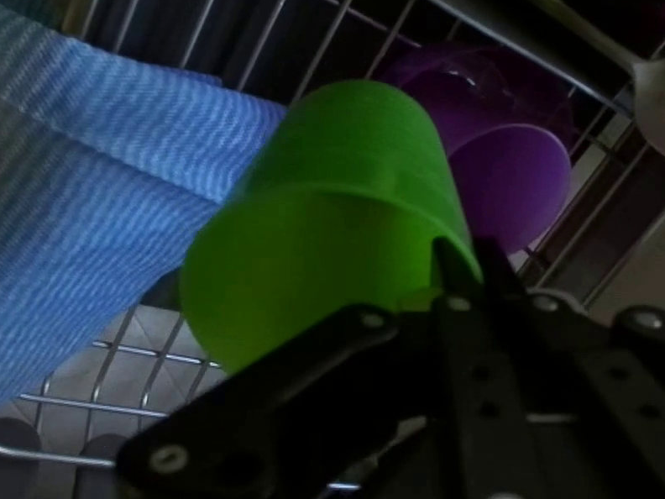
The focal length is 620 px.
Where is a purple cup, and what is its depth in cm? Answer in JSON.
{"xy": [504, 192], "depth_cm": 30.5}
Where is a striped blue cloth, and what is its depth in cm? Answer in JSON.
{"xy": [38, 159], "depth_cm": 23.2}
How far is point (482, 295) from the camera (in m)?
0.140
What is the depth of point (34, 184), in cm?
23.9
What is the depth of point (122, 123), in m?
0.243
